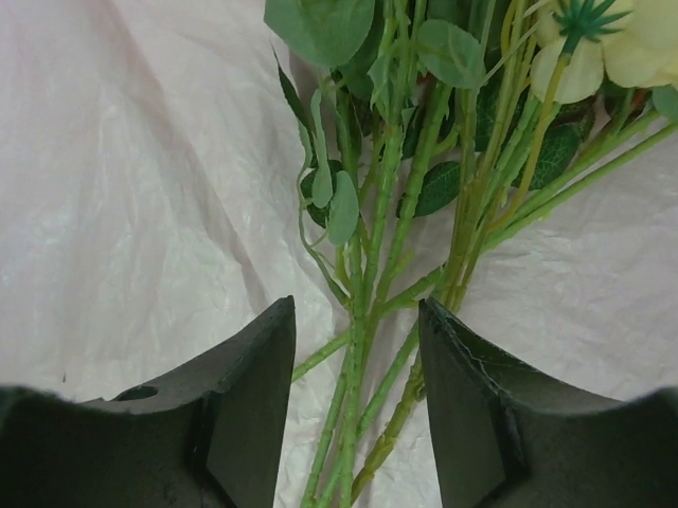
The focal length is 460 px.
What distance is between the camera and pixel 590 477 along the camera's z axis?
0.043 m

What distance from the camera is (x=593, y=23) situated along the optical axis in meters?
0.127

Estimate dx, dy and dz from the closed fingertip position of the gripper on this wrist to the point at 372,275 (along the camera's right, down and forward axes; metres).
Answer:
(0.008, -0.009, 0.030)

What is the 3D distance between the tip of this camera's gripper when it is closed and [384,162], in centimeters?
5.5

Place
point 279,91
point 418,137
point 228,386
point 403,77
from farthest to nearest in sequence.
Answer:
point 279,91 → point 418,137 → point 403,77 → point 228,386

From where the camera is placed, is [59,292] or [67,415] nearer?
[67,415]

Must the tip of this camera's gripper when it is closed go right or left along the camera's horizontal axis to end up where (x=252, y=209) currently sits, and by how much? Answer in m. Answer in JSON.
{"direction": "left", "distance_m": 0.044}

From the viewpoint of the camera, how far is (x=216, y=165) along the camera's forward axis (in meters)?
0.209

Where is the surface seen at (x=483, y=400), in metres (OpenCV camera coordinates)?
(0.022, 0.022, 0.069)

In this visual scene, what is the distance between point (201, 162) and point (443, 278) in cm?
11.9

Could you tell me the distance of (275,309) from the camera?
130 mm

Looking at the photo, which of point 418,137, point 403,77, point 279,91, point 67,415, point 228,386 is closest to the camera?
point 67,415

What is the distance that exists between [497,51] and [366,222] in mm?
76

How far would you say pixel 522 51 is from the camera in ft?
0.472

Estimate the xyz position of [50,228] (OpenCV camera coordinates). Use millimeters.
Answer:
(-134, -12, 218)

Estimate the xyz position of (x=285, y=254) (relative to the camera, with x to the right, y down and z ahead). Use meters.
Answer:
(-0.024, 0.000, 0.208)

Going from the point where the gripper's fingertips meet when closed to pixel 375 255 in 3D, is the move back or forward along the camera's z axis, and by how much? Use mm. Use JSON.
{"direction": "forward", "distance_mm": 27}

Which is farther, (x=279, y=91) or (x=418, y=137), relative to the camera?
(x=279, y=91)

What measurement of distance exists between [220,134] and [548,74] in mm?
136

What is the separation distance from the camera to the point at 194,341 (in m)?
0.215

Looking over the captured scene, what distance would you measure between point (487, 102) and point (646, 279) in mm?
109

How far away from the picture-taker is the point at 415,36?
14.9cm

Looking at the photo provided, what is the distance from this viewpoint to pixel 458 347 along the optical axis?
97 mm

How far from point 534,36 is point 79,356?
23.2cm

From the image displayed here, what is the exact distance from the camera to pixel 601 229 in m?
0.191

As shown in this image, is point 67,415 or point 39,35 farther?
point 39,35

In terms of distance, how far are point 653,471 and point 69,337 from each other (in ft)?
0.792
